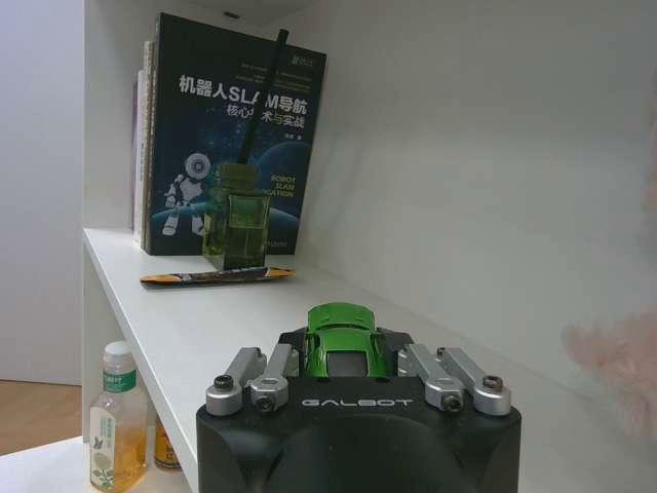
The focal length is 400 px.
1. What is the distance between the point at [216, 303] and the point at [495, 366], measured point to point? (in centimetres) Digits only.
22.7
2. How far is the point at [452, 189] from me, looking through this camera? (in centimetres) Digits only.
34.5
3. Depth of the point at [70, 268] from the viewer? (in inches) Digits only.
67.8
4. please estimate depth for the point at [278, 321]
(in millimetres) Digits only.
323
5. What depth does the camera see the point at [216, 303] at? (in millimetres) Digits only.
344
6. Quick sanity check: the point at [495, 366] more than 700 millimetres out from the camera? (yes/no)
No
